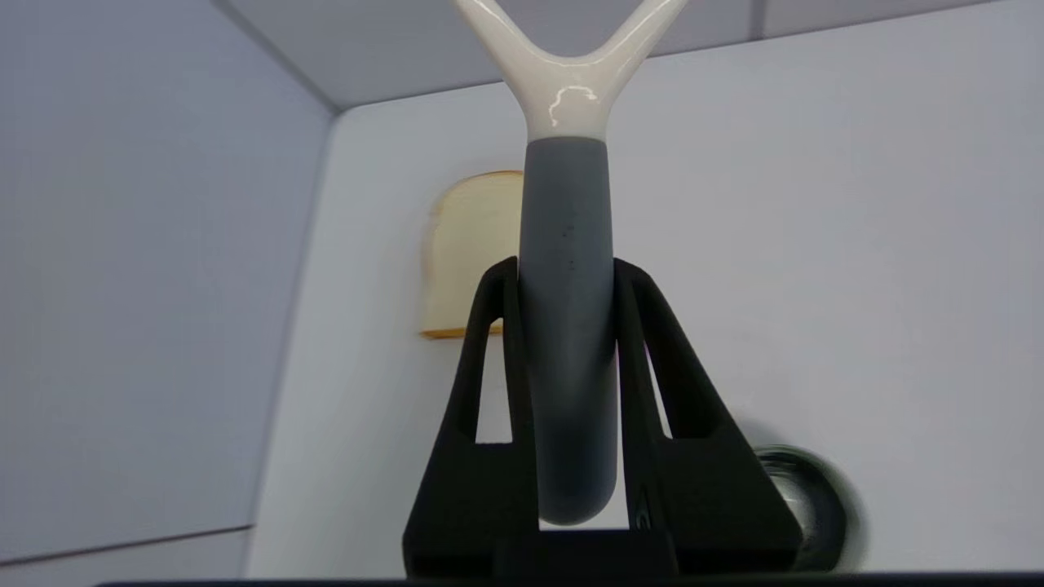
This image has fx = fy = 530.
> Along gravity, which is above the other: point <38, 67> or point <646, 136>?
point <38, 67>
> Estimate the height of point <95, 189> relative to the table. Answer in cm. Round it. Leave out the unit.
18
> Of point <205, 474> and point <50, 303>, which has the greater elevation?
point <50, 303>
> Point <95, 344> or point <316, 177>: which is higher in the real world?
point <95, 344>
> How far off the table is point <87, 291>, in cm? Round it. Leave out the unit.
17
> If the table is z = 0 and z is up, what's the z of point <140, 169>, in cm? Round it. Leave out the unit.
16
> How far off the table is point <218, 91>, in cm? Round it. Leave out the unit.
12
